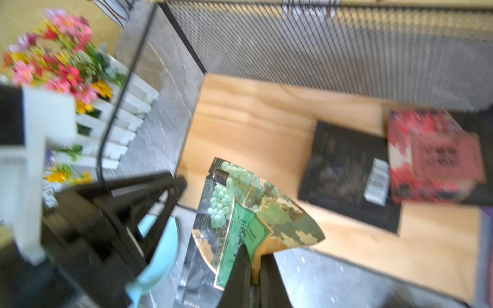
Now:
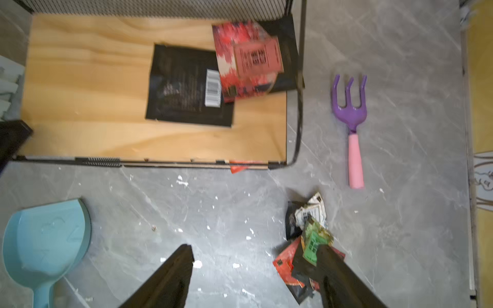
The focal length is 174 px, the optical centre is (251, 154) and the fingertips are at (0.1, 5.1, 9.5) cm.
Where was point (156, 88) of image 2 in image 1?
[314, 168]
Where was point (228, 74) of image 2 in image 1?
[400, 168]
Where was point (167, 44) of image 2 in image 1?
[329, 121]
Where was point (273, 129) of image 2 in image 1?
[457, 253]
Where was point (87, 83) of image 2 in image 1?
[241, 146]
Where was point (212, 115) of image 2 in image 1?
[374, 214]
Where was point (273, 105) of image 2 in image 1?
[458, 219]
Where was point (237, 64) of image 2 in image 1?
[414, 158]
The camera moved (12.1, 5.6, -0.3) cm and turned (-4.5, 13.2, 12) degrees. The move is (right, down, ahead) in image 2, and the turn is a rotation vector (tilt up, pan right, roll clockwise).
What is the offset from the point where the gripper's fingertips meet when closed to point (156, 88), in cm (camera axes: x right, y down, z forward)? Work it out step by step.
In image 1: (314, 168)
Lens distortion: small
With the camera's turn undone = (314, 168) rotated by (4.5, -13.2, -12) degrees = (272, 145)
Parallax in x = 272 − 156 = 116 px
Pixels from centre = 272 − 251 = 21 px
Depth = (focal length × move right − pixels from centre × move ahead) / parallax = (174 × 12.1 − 21 × (-0.3)) / 116 = (2105.4 − (-6.3)) / 116 = 2111.7 / 116 = 18.2 cm
Right of the camera ≈ -9.9 cm
Down from the camera ≈ -6.6 cm
Offset = (right, down, depth) − fingertips = (-9.9, -6.6, 18.2) − (0.1, 5.1, 9.5) = (-10.0, -11.7, 8.7) cm
Between the fingers? no
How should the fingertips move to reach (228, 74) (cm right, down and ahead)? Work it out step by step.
In image 1: (400, 168)
Lens distortion: small
With the camera's turn undone = (400, 168) rotated by (4.5, -13.2, -12) degrees = (340, 130)
Parallax in x = 340 − 228 = 112 px
Pixels from centre = 340 − 251 = 89 px
Depth = (focal length × move right − pixels from centre × move ahead) / parallax = (174 × 12.1 − 89 × (-0.3)) / 112 = (2105.4 − (-26.7)) / 112 = 2132.1 / 112 = 19.0 cm
Right of the camera ≈ -2.5 cm
Down from the camera ≈ -8.2 cm
Offset = (right, down, depth) − fingertips = (-2.5, -8.2, 19.0) − (0.1, 5.1, 9.5) = (-2.6, -13.3, 9.5) cm
Between the fingers? no
